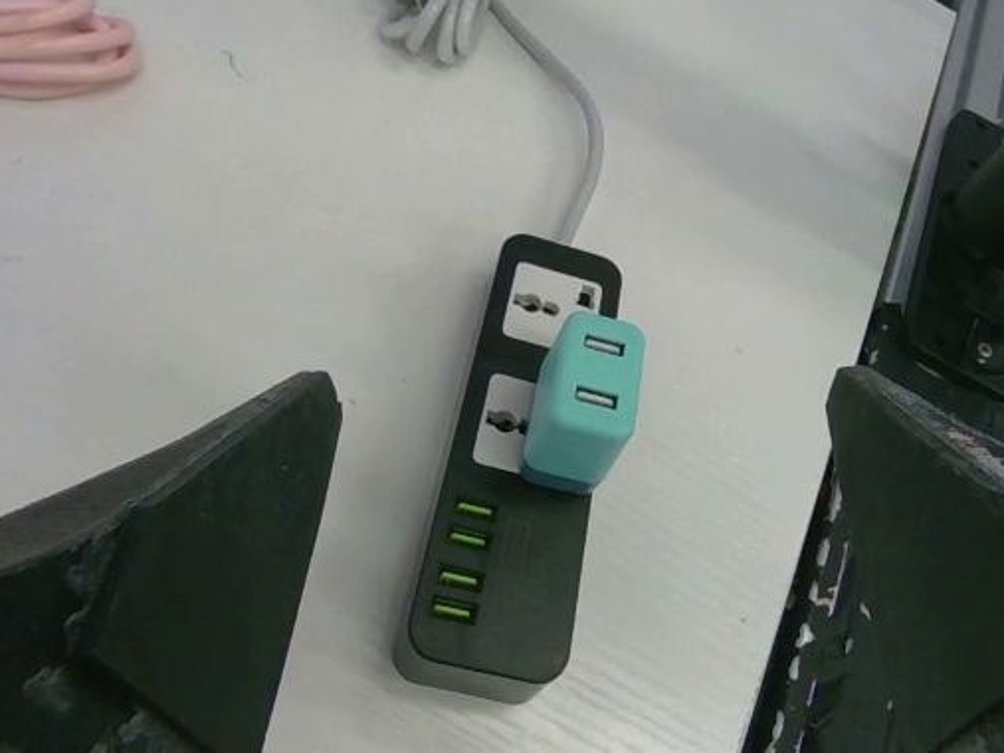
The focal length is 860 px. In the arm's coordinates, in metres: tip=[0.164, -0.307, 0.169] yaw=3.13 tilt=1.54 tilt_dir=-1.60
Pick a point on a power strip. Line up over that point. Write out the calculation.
Power strip: at (484, 639)
Spot straight below the gripper: (468, 604)
Error right in the image ≈ 0.005 m
Error up in the image ≈ -0.009 m
Image right, in the arm's axes = (cos(yaw), sin(yaw)) = (cos(3.13), sin(3.13)) = (-1.000, 0.012)
Image up, in the arm's axes = (-sin(yaw), cos(yaw)) = (-0.012, -1.000)
Move = error right × image right + error up × image up = 0.005 × (-1.000, 0.012) + (-0.009) × (-0.012, -1.000) = (-0.005, 0.009) m
New position = tip + move = (0.164, -0.307) + (-0.005, 0.009) = (0.159, -0.298) m
Distance to move = √((-0.005)² + 0.009²) = 0.010 m
Lined up before moving (within 0.02 m)? 0.010 < 0.02, so yes
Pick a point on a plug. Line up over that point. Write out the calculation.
Plug: at (583, 417)
Spot straight below the gripper: (468, 604)
Error right in the image ≈ 0.022 m
Error up in the image ≈ 0.039 m
Image right, in the arm's axes = (cos(yaw), sin(yaw)) = (cos(3.13), sin(3.13)) = (-1.000, 0.012)
Image up, in the arm's axes = (-sin(yaw), cos(yaw)) = (-0.012, -1.000)
Move = error right × image right + error up × image up = 0.022 × (-1.000, 0.012) + 0.039 × (-0.012, -1.000) = (-0.022, -0.039) m
New position = tip + move = (0.164, -0.307) + (-0.022, -0.039) = (0.142, -0.346) m
Distance to move = √((-0.022)² + (-0.039)²) = 0.045 m
Lined up before moving (within 0.02 m)? 0.045 ≥ 0.02, so no
